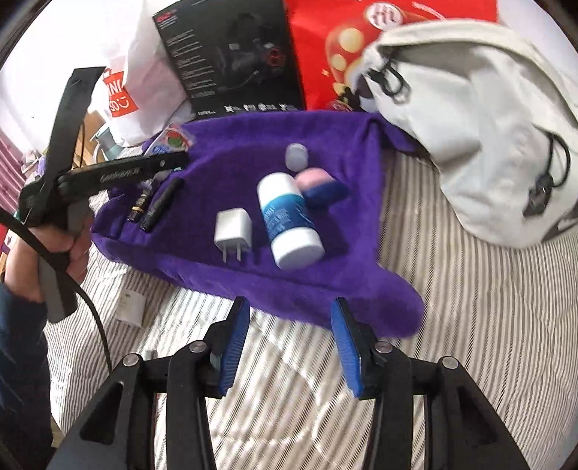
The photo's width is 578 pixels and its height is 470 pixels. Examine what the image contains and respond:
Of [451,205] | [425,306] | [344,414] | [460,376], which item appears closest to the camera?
[460,376]

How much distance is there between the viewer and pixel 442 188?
0.180 meters

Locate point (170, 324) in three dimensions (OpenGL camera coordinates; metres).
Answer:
(-0.107, -0.080, -0.177)

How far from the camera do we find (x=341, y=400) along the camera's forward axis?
0.409 ft

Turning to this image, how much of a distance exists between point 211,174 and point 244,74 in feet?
0.508

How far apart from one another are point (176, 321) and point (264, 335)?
8.5cm

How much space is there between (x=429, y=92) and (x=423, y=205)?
107 mm

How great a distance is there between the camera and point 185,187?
26.0cm

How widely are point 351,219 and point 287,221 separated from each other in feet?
0.204

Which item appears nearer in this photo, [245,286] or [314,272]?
[245,286]

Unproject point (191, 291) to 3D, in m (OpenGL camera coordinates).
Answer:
(-0.088, -0.051, -0.191)

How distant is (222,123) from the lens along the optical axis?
0.911 feet

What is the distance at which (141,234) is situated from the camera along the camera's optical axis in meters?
0.237

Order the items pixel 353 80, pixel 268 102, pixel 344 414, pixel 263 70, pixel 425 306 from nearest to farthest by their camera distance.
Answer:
pixel 344 414 → pixel 425 306 → pixel 353 80 → pixel 263 70 → pixel 268 102

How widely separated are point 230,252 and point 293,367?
10.6 cm

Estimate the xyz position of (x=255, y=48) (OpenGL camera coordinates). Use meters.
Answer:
(-0.043, 0.240, -0.222)

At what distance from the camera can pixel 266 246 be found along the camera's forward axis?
0.194 m

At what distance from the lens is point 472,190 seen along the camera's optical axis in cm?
13.7

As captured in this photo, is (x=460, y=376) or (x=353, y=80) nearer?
(x=460, y=376)

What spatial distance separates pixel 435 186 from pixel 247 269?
20.2 centimetres

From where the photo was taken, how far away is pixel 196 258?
20.3cm

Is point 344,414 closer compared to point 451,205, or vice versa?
point 344,414

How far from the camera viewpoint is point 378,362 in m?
0.067
